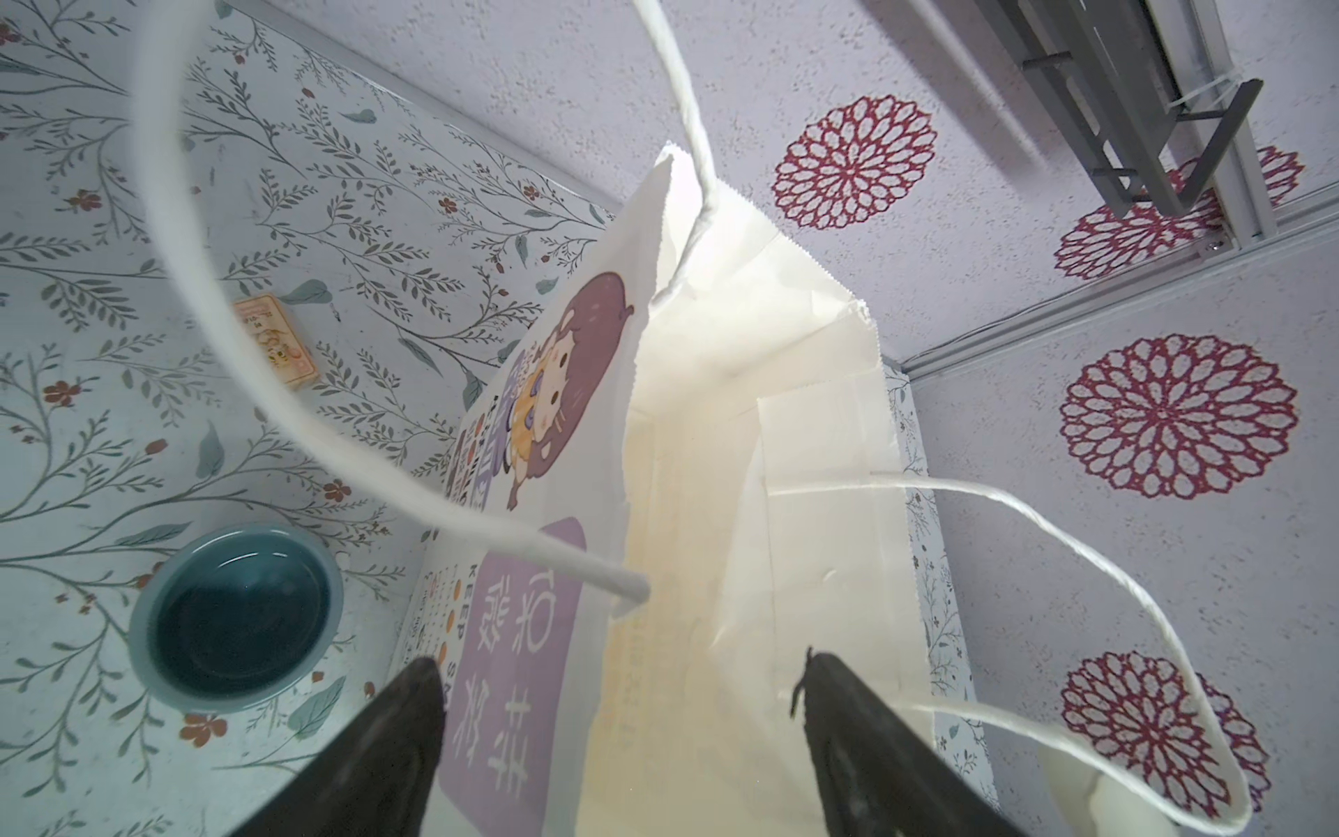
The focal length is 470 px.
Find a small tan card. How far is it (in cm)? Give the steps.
Position in the image: (262, 312)
Edge pixels: (252, 298), (303, 384)
Size in the image = √((303 - 252)² + (384 - 298)²) = 100 px
Actual size ≈ 6.1 cm
Depth = focal length × actual size / size in the image = 470 × 6.1 / 100 = 28.7 cm
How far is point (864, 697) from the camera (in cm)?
7.5
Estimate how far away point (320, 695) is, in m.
0.273
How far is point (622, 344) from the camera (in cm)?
12.1
